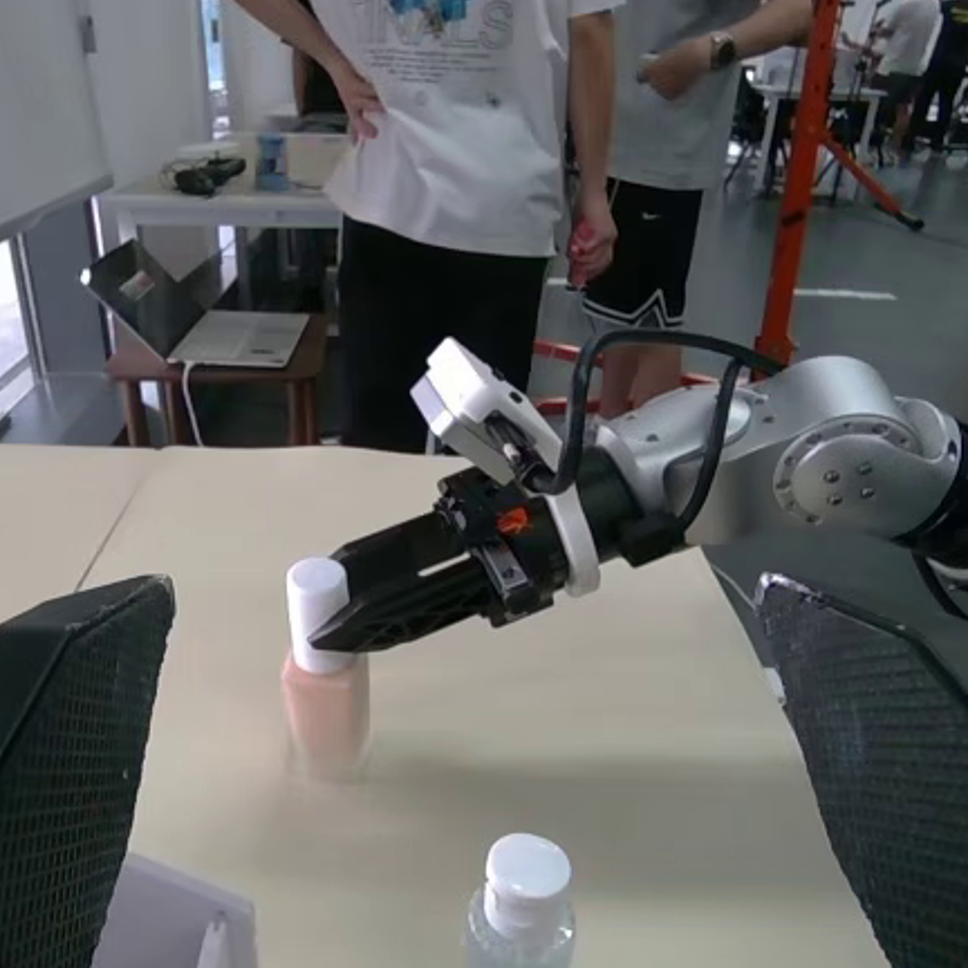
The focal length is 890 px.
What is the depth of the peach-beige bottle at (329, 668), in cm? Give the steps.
Physical size ≈ 3.6 cm
Opposite edges: (283, 668), (368, 668)
Size in pixels = 368 − 283 = 85 px
Depth = focal length × physical size ÷ size in pixels = 890 × 3.6 ÷ 85 = 37.7 cm
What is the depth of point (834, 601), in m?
0.086
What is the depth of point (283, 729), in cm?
42.6
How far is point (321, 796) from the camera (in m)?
0.390
